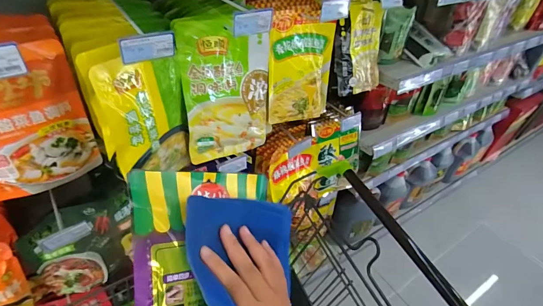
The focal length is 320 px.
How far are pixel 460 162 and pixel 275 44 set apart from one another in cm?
153.8

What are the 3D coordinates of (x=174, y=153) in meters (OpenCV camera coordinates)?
(-0.202, 0.000, 0.665)

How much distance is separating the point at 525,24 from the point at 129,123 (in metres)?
1.647

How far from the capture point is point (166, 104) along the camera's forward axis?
0.612 metres

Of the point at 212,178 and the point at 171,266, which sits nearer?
the point at 171,266

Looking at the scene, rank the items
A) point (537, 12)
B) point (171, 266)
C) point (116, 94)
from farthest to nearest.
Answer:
point (537, 12), point (116, 94), point (171, 266)

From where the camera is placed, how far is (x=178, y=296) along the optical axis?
0.937 ft

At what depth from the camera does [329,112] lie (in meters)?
1.060

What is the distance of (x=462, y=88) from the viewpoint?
4.384 ft

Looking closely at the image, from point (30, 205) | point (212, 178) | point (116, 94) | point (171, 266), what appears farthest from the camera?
point (30, 205)

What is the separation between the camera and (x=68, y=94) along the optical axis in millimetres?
543

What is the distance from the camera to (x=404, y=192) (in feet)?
5.071

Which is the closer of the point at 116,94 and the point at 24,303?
the point at 116,94

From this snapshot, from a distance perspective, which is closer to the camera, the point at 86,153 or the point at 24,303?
the point at 86,153

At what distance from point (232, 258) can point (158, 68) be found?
1.341 ft

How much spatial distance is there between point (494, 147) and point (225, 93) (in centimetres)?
206.2

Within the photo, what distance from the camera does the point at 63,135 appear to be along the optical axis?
0.565 m

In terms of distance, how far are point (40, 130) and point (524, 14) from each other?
5.711 feet

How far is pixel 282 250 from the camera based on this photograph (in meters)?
0.398

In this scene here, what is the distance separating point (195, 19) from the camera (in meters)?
0.626

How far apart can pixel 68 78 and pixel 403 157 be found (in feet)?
4.011

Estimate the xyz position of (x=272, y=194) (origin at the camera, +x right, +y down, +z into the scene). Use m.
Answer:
(0.003, 0.119, 0.929)

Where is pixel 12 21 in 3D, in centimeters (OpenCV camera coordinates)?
(-43.1, -21.9, 52.3)
